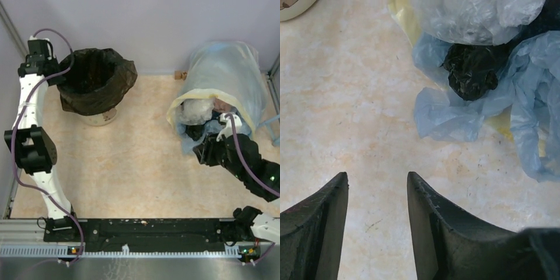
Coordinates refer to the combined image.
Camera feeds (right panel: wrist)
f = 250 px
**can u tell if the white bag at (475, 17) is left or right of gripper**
Right

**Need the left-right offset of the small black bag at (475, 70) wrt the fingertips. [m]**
Right 0.085m

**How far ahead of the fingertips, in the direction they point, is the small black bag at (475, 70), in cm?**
11.1cm

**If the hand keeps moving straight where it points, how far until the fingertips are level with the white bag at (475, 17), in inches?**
5.7in

